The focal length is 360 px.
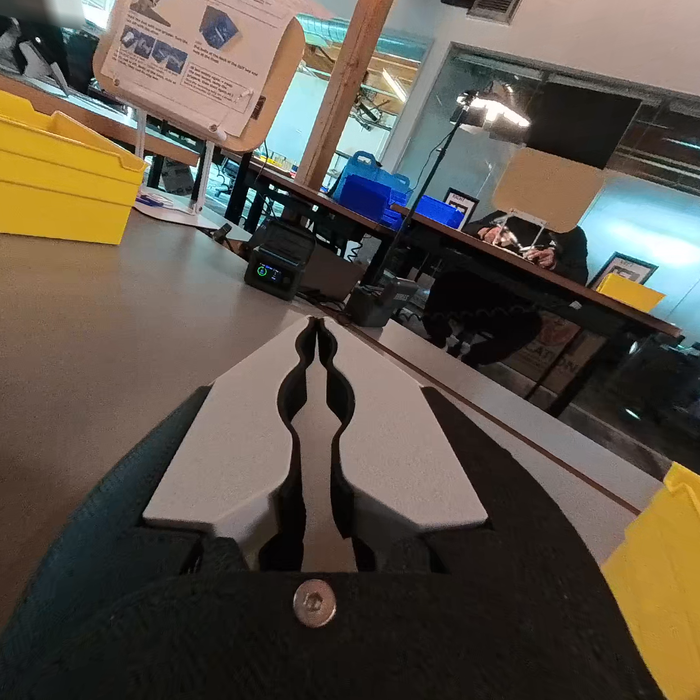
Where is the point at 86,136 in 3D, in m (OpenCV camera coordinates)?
(-0.332, -0.267, 0.426)

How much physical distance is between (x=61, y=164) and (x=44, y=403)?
0.875ft

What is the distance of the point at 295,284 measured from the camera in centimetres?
50.3

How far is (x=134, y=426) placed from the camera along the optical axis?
0.656 feet

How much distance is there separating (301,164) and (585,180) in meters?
2.164

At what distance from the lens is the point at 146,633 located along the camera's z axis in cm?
4.5

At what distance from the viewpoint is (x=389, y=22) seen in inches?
147.52

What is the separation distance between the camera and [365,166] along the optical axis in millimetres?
2179

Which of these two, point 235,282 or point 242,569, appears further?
point 235,282

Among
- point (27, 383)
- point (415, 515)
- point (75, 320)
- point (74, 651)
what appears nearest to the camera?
point (74, 651)

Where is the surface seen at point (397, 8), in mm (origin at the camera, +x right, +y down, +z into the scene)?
(443, -3393, 3691)

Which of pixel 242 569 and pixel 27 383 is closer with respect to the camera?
pixel 242 569

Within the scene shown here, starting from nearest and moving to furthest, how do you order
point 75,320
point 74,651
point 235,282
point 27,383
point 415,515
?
point 74,651 < point 415,515 < point 27,383 < point 75,320 < point 235,282

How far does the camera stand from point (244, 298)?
0.453 meters

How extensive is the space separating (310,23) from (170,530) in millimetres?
6298

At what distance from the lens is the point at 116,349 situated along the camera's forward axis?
0.252 metres

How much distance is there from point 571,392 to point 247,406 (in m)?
2.056

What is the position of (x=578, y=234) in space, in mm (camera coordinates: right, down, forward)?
(1215, -619, 2089)

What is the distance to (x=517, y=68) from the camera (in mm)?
3447

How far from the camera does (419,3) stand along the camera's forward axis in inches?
141.81

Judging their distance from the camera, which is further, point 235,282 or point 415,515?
point 235,282

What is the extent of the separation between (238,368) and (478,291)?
173.7 centimetres

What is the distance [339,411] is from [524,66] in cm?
443.4
